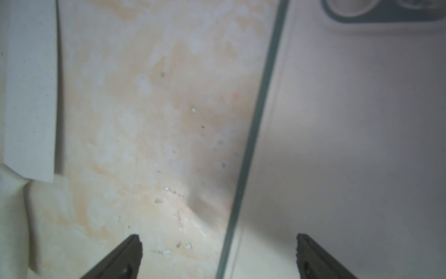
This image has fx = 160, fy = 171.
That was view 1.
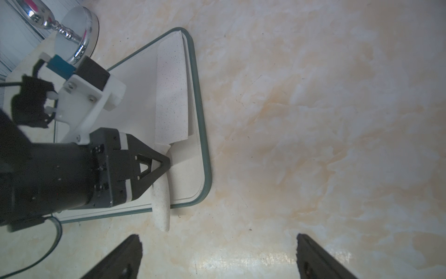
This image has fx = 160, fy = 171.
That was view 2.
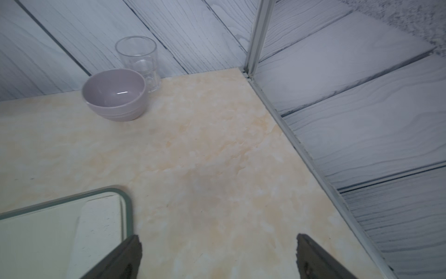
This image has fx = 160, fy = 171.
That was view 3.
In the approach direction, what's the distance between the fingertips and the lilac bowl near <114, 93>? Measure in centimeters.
32.8 cm
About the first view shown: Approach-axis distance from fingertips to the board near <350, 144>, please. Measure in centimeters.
2.2 cm
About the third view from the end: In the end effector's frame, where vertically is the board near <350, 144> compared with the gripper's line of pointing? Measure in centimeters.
Up by 4.5 cm
